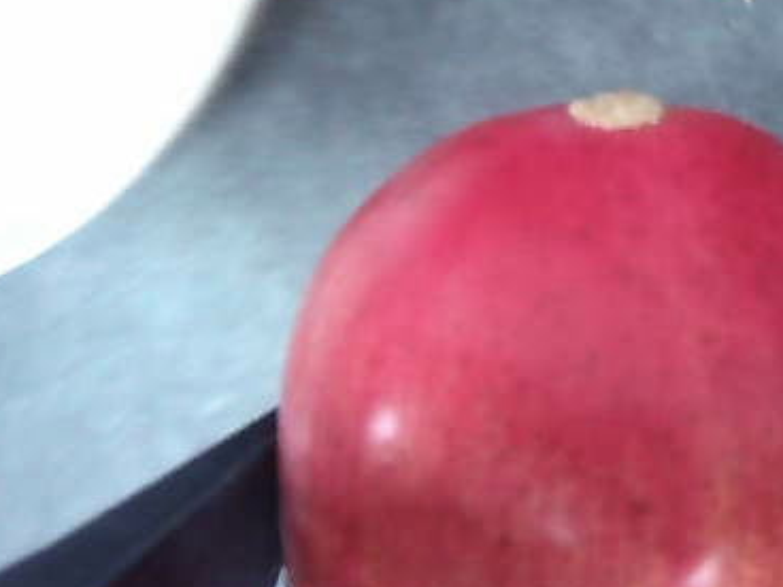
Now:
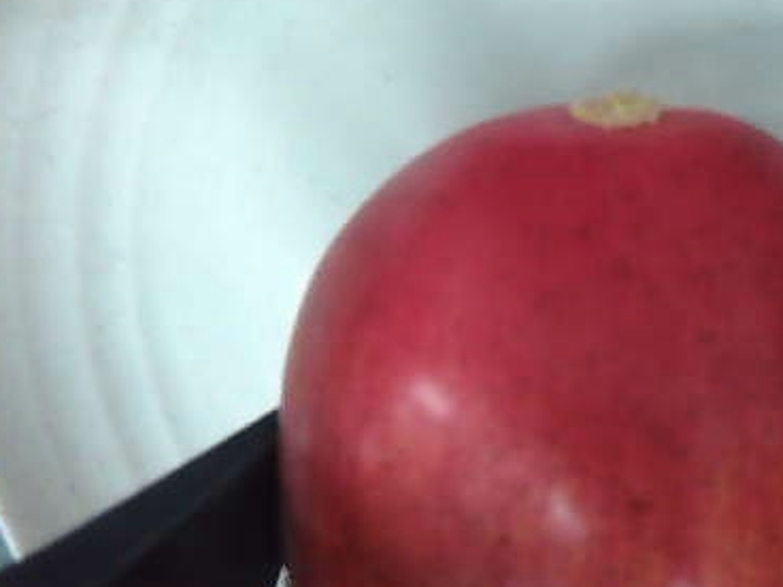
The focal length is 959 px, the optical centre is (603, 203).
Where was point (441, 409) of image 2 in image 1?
moved
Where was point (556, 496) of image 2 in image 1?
moved
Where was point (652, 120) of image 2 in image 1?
moved
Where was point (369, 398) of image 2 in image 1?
moved
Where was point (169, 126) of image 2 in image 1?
out of view
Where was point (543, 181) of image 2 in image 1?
moved
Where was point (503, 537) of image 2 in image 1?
moved
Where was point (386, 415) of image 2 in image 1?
moved
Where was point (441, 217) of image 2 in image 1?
moved
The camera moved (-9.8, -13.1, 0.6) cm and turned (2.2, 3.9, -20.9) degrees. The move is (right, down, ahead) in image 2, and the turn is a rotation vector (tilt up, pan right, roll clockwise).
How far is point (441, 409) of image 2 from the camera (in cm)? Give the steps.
Same point in image 1: it moved, so can't triangulate
Depth ≈ 8.5 cm
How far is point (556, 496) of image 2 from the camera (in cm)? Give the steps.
Same point in image 1: it moved, so can't triangulate
Depth ≈ 8.2 cm
